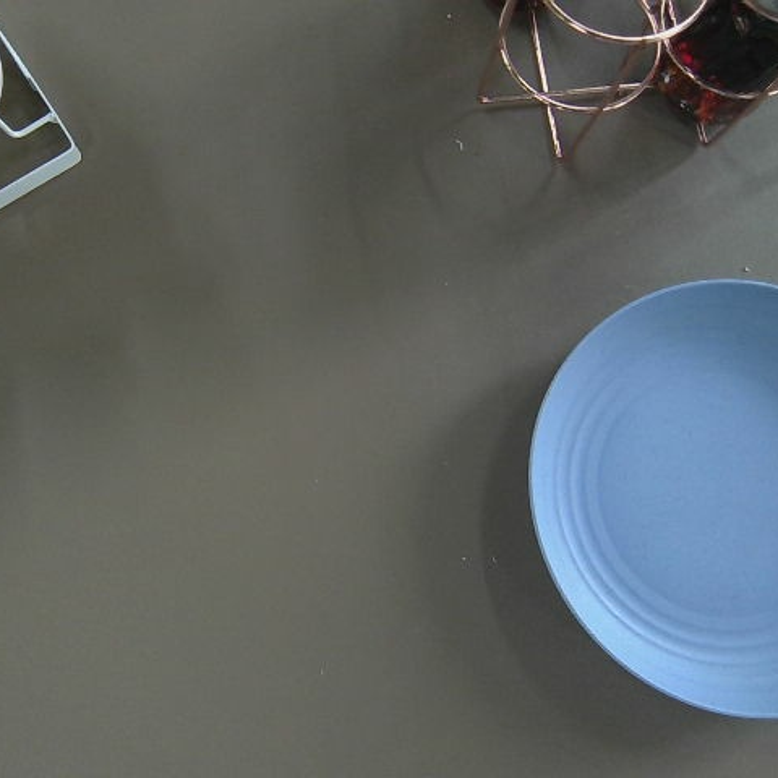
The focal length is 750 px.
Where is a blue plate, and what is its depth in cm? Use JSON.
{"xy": [699, 503], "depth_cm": 41.3}
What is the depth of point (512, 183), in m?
0.447
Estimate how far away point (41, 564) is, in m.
0.405
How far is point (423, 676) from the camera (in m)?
0.397
